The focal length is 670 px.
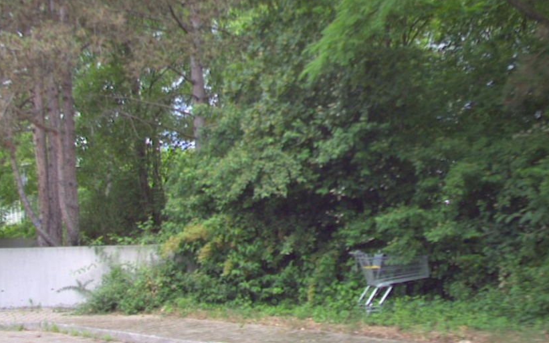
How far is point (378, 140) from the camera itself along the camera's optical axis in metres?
9.83

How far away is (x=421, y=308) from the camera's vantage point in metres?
9.06

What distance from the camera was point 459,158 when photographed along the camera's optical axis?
9.03m

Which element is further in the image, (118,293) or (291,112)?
(118,293)

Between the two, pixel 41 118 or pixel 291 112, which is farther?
pixel 41 118

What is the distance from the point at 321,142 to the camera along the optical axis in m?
9.51

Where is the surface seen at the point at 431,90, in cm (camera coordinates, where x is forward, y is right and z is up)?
(961, 222, 110)

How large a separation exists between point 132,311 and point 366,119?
4.89 m

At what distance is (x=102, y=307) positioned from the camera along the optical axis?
11.2 metres

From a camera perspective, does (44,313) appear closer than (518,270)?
No

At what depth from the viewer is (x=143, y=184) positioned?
77.6 ft

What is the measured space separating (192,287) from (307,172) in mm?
3148

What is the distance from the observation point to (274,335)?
27.6ft

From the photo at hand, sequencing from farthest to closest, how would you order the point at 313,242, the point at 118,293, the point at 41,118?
the point at 41,118 > the point at 118,293 > the point at 313,242

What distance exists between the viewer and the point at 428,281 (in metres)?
9.83

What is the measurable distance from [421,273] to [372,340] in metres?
2.33

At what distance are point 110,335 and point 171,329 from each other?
855 mm

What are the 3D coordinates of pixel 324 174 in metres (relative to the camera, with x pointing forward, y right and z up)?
(10.16, 0.76, -0.05)

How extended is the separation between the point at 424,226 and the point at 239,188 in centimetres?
270

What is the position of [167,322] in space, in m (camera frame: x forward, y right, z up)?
(9.99, -1.63, -2.24)

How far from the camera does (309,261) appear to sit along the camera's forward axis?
1090 centimetres

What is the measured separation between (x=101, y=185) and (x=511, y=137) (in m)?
16.0

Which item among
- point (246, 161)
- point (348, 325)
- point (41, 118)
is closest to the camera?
point (348, 325)
